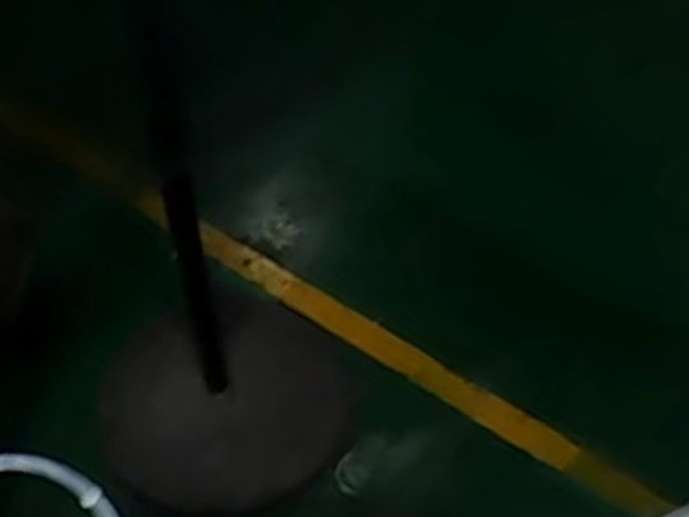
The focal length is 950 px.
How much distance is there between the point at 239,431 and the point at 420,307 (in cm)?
50.1

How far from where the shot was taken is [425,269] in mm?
1898

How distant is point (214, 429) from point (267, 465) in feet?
0.406

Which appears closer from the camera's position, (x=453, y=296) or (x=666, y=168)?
(x=666, y=168)

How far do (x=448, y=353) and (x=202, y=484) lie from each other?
0.614 m

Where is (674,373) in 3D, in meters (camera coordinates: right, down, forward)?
(0.603, 0.218, 1.850)

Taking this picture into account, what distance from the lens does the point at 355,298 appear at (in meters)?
2.042

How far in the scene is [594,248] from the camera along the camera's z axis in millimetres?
1720

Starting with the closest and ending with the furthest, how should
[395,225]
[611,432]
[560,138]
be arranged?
[560,138], [395,225], [611,432]

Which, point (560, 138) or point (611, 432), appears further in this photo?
point (611, 432)

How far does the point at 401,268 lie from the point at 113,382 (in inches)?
24.56

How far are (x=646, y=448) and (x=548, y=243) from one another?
576mm

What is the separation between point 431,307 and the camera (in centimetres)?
197.1

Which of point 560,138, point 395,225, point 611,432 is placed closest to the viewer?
point 560,138

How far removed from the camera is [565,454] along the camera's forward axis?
1.571 meters

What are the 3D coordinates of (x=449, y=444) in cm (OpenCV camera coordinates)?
(17.2, 31.8, 163.8)

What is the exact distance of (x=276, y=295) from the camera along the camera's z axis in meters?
1.777

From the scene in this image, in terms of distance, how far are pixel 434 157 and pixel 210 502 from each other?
28.85 inches

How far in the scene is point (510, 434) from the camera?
1.592 m

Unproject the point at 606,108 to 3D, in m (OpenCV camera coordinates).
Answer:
(0.363, -0.209, 1.416)

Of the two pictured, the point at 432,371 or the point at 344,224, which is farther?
the point at 344,224

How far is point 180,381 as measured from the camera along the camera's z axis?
1.643 metres

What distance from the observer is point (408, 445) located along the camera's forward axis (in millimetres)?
1678
